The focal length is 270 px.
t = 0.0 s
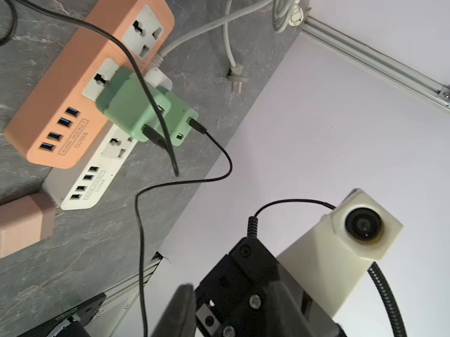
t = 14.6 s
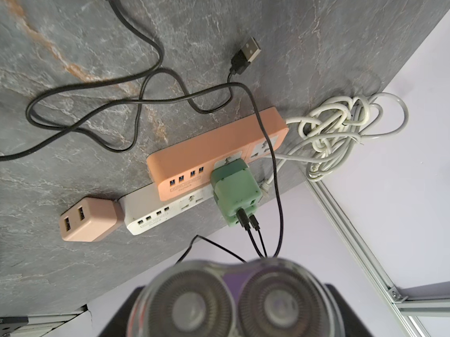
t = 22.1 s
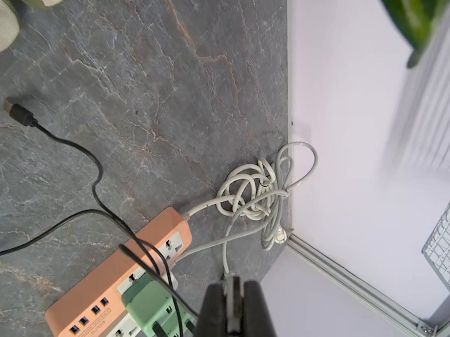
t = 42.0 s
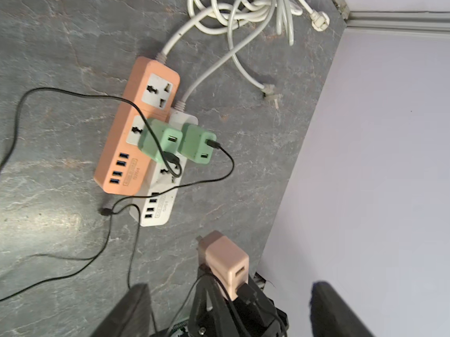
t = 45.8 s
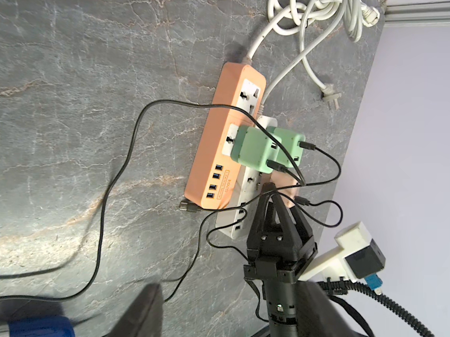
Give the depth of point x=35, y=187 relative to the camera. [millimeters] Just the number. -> 206
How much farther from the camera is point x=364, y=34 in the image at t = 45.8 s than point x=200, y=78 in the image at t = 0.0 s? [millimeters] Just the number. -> 174
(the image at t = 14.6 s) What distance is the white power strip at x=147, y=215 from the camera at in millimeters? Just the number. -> 303
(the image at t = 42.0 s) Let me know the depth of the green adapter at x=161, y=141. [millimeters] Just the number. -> 297
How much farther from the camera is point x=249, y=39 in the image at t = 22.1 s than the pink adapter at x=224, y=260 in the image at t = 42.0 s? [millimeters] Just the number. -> 96
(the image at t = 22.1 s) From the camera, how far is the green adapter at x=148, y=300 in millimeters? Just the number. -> 289
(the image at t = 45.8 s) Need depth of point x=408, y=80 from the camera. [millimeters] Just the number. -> 643
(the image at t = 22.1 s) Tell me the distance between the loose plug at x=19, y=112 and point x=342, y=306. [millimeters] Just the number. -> 819
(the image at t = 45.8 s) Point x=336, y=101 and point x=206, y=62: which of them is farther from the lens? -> point x=336, y=101
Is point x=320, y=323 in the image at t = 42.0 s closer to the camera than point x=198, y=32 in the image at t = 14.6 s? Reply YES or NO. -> YES
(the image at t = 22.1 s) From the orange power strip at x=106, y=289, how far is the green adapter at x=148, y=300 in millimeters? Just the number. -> 44
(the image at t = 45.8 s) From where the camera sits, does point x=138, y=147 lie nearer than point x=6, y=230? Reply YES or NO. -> NO
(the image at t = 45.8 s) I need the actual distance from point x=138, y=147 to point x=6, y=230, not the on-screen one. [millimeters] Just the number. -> 115
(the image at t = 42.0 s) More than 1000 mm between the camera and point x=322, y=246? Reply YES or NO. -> NO
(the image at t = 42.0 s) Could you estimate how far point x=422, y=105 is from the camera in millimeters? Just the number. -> 586
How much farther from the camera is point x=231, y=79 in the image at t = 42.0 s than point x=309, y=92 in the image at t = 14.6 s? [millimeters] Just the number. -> 110
